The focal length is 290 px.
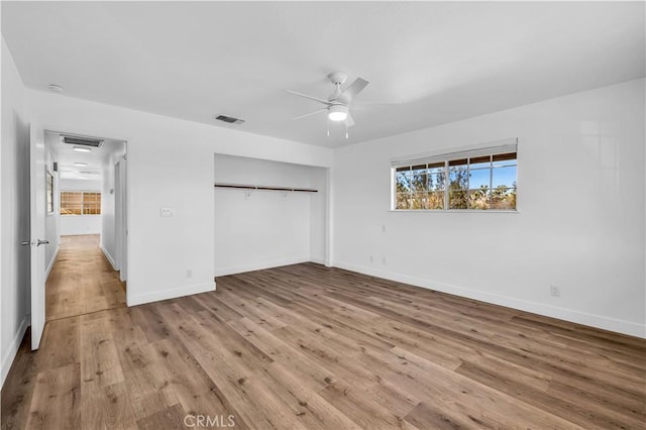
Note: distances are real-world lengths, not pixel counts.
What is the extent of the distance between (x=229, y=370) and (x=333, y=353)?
88 centimetres

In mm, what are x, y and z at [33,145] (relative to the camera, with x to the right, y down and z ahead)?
(-2599, -621, 2635)

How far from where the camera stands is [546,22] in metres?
2.02

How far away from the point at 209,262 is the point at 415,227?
132 inches

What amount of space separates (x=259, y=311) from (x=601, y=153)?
420 cm

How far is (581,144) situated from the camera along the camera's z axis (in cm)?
324

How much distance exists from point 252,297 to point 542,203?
3934mm

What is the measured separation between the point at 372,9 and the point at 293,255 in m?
5.44

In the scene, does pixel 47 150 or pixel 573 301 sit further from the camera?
pixel 47 150

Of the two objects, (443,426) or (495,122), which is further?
(495,122)

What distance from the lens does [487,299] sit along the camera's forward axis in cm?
398

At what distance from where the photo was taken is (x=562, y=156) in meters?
3.37

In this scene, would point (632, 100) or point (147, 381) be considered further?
point (632, 100)

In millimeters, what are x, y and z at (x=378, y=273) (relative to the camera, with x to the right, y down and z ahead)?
(1015, 1070, 5406)

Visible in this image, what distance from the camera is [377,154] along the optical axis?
541 centimetres

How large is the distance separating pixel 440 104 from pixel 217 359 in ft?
11.9

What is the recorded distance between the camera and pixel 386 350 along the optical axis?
104 inches

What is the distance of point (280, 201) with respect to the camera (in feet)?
21.3

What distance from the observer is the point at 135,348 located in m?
2.67

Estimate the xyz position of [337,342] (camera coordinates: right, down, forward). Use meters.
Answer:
(0.14, 1.22, 2.80)

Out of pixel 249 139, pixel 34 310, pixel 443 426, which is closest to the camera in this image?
pixel 443 426

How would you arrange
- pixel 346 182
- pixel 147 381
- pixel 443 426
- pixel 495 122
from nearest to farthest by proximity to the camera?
pixel 443 426
pixel 147 381
pixel 495 122
pixel 346 182

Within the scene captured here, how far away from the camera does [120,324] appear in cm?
323
